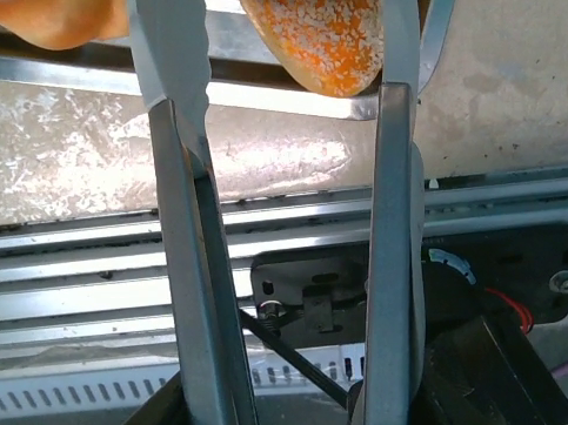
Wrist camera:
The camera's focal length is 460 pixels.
(1) up or down in the cam view to aim at the orange crumbly pastry at <311, 11>
Solution: Up.
(2) Report the distance the orange crumbly pastry at <311, 11> lies ahead of the fingertips along the gripper's heading.
Solution: About 120 mm.
